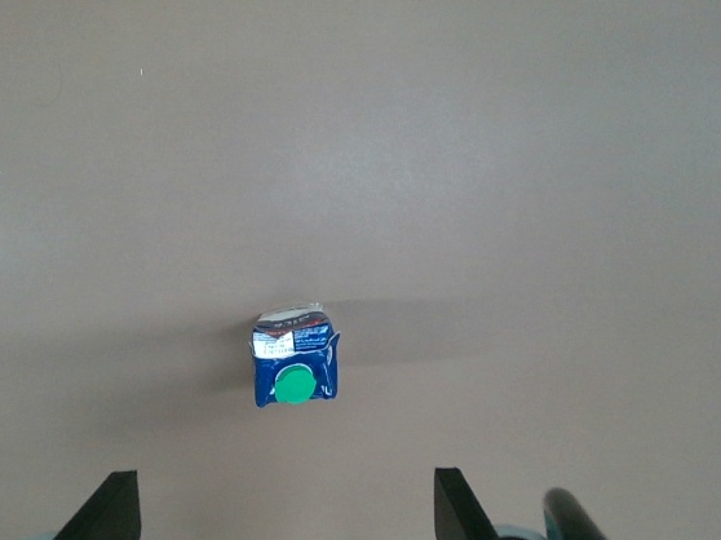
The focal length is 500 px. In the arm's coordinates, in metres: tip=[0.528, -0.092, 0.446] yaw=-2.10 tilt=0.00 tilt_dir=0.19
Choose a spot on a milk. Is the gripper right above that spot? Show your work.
Milk: at (295, 359)
Spot straight below the gripper: (304, 333)
Error right in the picture ≈ -0.008 m
Error up in the picture ≈ -0.022 m
Picture right, in the arm's axes = (cos(yaw), sin(yaw)) = (cos(-2.10), sin(-2.10)) = (-0.505, -0.863)
Picture up, in the arm's axes = (-sin(yaw), cos(yaw)) = (0.863, -0.505)
Move = error right × picture right + error up × picture up = -0.008 × (-0.505, -0.863) + (-0.022) × (0.863, -0.505) = (-0.015, 0.018) m
Target = tip + move = (0.528, -0.092) + (-0.015, 0.018) = (0.513, -0.074) m
Distance to move = √((-0.015)² + 0.018²) = 0.023 m
Lined up (within 0.02 m)? 0.023 ≥ 0.02, so no
